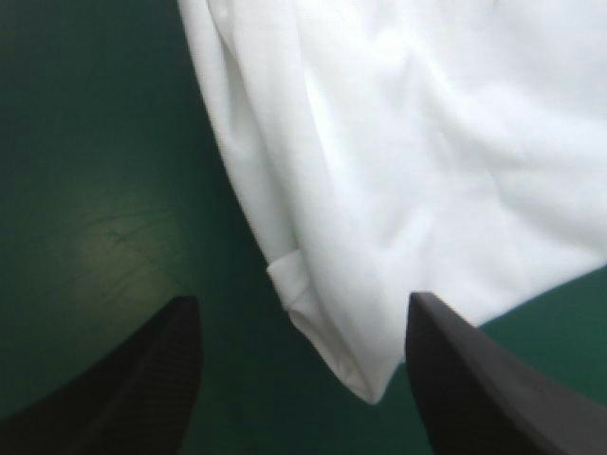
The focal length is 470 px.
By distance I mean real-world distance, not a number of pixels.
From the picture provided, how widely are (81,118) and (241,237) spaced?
6.7 cm

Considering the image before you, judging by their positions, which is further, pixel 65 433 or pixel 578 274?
pixel 578 274

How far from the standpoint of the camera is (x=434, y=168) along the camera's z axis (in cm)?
16.4

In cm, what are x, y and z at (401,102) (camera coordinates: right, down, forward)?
(3.4, -3.4, 15.8)

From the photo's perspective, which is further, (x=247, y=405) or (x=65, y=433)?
(x=247, y=405)

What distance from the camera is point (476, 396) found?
3.06 inches

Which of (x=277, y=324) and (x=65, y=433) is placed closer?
(x=65, y=433)

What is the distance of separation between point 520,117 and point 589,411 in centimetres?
11.4

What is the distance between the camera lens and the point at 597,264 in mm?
170

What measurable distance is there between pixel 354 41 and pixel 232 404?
139mm

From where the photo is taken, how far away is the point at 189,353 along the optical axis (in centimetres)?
10.8

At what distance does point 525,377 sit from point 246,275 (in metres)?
0.109

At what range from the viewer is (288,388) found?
0.179 m

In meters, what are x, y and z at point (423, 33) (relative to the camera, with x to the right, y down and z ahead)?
(0.041, -0.056, 0.156)

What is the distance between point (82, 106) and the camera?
0.158 metres

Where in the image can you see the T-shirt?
(361, 371)

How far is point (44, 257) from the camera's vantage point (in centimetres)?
16.8

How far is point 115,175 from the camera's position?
16.3cm
